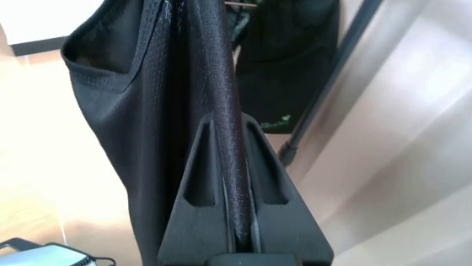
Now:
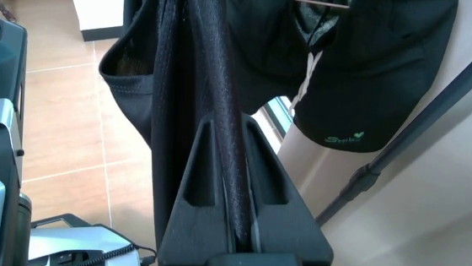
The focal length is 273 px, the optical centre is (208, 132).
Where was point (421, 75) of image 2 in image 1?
[324, 61]
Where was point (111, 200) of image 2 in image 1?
[63, 218]
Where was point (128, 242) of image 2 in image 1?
[84, 255]
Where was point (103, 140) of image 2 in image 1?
[47, 157]
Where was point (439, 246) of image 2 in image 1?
[360, 205]
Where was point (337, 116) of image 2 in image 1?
[264, 104]
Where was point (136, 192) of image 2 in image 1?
[89, 205]
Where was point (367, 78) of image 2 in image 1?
[284, 68]
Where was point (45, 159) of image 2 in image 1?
out of view
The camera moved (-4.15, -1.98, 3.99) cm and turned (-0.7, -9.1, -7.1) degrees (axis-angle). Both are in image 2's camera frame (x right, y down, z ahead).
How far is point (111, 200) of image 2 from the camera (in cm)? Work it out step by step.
Same point in image 1: (63, 218)
Lens distortion: small
Corrected for the turn = (63, 218) rotated by (0.7, 9.1, 7.1) degrees = (107, 194)
Shift in y = 194 - 200 = -6 px, too small to triangulate
Depth by eye: about 120.0 cm
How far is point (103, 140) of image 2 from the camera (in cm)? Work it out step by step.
Same point in image 1: (47, 157)
Lens distortion: small
Corrected for the turn = (47, 157) rotated by (0.7, 9.1, 7.1) degrees = (99, 136)
Shift in x = 99 - 103 = -4 px, too small to triangulate
Depth by eye: about 138.3 cm
